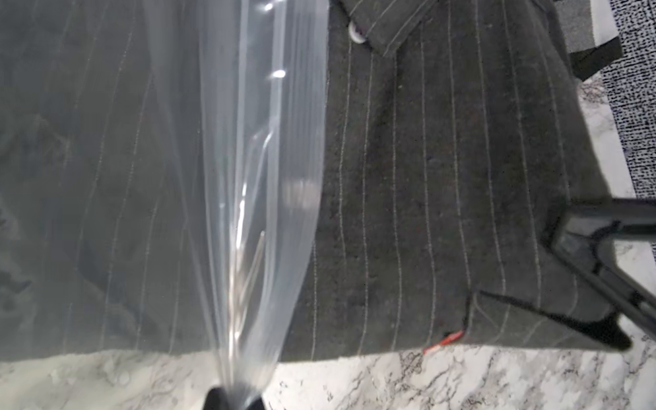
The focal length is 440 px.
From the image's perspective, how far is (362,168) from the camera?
19.3cm

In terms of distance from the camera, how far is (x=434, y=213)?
19.4cm

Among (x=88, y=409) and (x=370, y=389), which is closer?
(x=88, y=409)

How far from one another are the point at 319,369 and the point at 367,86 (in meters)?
0.13

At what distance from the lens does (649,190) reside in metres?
0.56

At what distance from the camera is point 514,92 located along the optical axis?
20.3 cm

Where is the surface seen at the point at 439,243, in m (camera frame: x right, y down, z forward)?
(0.041, 0.013, 0.190)

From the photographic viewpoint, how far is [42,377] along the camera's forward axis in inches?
5.66

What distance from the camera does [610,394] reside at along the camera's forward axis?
1.380 ft

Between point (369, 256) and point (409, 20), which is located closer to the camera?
point (369, 256)

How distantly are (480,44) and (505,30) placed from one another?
0.01m

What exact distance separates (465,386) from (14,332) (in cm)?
25.5

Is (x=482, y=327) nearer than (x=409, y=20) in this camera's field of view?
Yes

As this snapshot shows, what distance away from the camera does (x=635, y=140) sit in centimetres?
54.6

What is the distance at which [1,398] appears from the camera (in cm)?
13.5

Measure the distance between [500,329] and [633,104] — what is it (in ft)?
1.48

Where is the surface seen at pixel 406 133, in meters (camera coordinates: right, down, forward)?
(0.032, -0.030, 0.202)

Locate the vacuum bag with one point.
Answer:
(263, 28)
